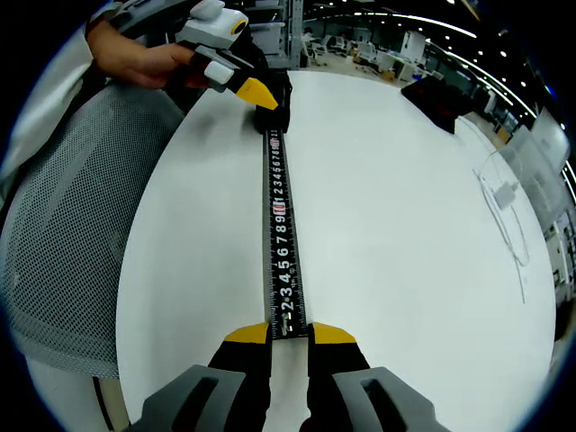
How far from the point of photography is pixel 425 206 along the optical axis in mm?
183

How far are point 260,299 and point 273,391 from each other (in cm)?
7.5

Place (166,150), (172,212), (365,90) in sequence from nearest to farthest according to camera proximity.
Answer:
(172,212)
(166,150)
(365,90)

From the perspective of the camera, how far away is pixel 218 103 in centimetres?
31.0

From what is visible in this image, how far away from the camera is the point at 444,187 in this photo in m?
0.20

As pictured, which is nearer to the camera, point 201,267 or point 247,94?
point 201,267

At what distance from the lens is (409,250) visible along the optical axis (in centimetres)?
15.7

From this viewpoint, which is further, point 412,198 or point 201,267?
point 412,198

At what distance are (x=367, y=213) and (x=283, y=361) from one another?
149 millimetres

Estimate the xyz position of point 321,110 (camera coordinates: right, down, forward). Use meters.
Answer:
(0.051, -0.197, 0.271)

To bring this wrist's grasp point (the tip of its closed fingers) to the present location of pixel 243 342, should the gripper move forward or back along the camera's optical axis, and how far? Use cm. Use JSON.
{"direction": "back", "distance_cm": 4.8}

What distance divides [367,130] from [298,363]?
11.83 inches

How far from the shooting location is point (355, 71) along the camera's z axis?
7.822 feet

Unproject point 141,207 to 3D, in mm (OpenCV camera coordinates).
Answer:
(-174, -24, 171)

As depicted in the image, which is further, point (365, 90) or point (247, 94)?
point (365, 90)

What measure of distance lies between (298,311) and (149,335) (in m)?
0.13

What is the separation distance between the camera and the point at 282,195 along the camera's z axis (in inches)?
6.95

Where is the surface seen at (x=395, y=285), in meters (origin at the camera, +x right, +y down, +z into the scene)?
(0.090, 0.049, 0.141)

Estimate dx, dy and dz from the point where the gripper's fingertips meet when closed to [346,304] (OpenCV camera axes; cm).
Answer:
(3.8, -0.3, 0.9)

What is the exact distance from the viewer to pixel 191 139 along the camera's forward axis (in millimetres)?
234

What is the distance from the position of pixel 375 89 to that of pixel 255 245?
503 millimetres

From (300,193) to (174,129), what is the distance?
29.8 centimetres

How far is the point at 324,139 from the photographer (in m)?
0.23

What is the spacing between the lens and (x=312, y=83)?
348 mm

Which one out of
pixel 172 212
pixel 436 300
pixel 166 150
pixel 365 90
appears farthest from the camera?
pixel 365 90

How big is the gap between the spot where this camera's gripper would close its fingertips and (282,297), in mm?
17

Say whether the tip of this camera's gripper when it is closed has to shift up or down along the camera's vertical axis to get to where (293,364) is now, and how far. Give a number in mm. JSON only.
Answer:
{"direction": "down", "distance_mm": 36}
